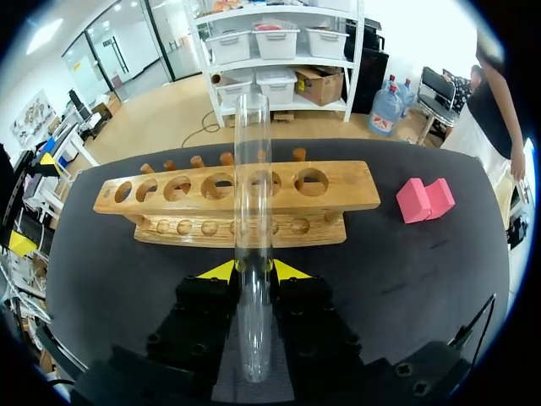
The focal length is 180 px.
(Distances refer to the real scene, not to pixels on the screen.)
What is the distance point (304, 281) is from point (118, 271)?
23.2cm

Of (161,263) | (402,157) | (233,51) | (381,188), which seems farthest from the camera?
(233,51)

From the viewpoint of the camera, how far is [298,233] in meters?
0.163

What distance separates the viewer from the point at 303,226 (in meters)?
0.166

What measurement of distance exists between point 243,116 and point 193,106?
215.7 cm

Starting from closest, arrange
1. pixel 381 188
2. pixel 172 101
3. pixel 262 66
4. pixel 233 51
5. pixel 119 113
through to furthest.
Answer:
pixel 381 188
pixel 233 51
pixel 262 66
pixel 172 101
pixel 119 113

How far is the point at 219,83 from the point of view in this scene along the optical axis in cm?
111.3

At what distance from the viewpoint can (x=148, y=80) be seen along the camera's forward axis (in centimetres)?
274.9

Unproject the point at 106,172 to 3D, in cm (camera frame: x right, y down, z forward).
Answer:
(-31.3, -4.9, 26.5)

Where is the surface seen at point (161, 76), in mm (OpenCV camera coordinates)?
(-2072, -2533, 2695)

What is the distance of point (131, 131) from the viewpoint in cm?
182.7

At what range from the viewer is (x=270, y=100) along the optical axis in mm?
1292

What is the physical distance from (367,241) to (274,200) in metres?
0.133

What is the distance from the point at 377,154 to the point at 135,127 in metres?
2.632

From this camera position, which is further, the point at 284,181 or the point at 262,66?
the point at 262,66

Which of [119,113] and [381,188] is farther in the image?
[119,113]

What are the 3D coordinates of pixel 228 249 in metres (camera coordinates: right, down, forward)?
(-0.032, 0.053, 0.176)

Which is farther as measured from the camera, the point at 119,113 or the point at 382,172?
the point at 119,113

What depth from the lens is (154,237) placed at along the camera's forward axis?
0.177m

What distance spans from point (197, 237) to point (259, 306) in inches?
4.23

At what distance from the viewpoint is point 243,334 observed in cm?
7.9

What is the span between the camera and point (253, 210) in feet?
0.306

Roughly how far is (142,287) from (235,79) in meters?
1.509
